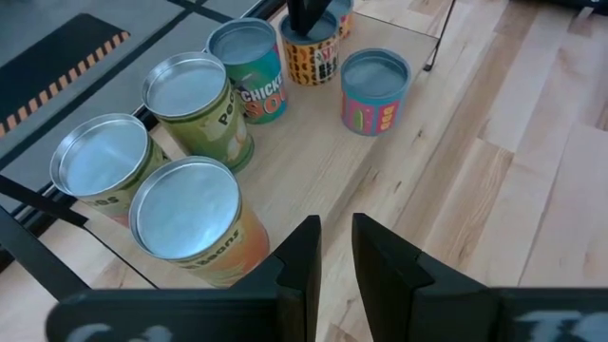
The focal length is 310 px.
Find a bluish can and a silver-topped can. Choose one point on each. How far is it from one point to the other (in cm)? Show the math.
Bluish can: pixel (376, 74), depth ~ 29.0 cm
Silver-topped can: pixel (108, 155), depth ~ 21.7 cm
Gap across the image ~ 22.2 cm
Depth gap = 29.0 - 21.7 = 7.3 cm
Total distance = sqrt(gap across the image**2 + depth gap**2) = sqrt(22.2**2 + 7.3**2) = 23.4 cm
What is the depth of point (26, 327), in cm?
29.6
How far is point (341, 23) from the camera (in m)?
0.377
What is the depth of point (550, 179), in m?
0.330
